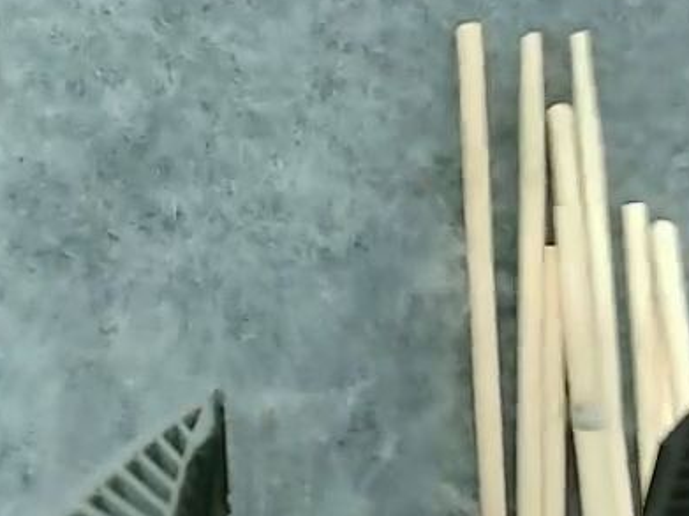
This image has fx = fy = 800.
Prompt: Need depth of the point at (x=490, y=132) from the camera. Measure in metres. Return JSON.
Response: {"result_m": 0.185}

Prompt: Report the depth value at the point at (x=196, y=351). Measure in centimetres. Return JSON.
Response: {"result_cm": 16.2}

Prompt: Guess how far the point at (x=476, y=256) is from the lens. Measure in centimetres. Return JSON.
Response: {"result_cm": 17.8}

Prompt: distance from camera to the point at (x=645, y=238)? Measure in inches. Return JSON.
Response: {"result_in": 7.6}

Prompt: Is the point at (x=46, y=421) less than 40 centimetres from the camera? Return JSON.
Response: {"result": true}

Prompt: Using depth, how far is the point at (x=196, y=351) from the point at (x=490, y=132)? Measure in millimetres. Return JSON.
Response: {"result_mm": 82}

